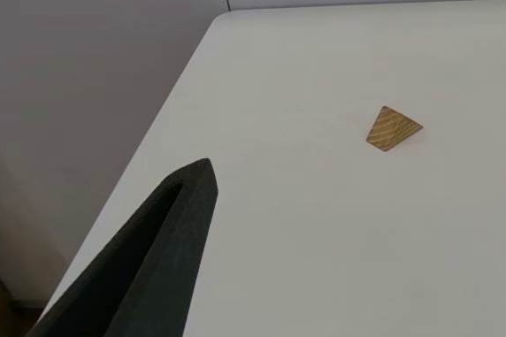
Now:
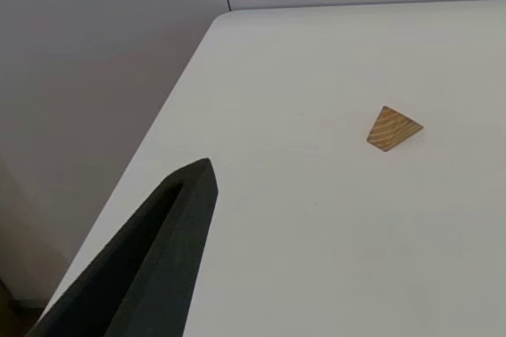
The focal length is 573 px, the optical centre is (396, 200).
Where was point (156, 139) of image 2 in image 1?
[155, 139]
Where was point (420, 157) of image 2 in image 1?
[420, 156]
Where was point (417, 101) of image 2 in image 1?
[417, 101]
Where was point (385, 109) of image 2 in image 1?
[384, 109]
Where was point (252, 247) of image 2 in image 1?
[252, 247]
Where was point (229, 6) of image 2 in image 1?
[228, 6]
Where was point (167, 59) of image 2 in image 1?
[166, 59]
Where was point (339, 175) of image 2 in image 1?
[338, 175]
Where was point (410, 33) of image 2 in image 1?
[410, 32]
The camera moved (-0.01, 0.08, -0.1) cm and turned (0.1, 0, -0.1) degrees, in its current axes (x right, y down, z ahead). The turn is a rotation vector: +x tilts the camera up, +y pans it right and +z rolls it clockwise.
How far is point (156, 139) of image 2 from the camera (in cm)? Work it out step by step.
In image 1: (155, 139)
Lens distortion: small
With the camera's turn undone = (155, 139) rotated by (-0.1, 0, 0.1) degrees = (155, 140)
Disparity in x = 155 − 156 = -1 px, too small to triangulate
Estimated depth ≈ 50.6 cm
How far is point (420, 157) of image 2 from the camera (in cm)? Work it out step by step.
In image 1: (420, 156)
Lens distortion: small
With the camera's turn undone = (420, 156) rotated by (-0.1, 0, 0.1) degrees = (420, 157)
Disparity in x = 420 − 420 = 0 px, too small to triangulate
Estimated depth ≈ 47.3 cm
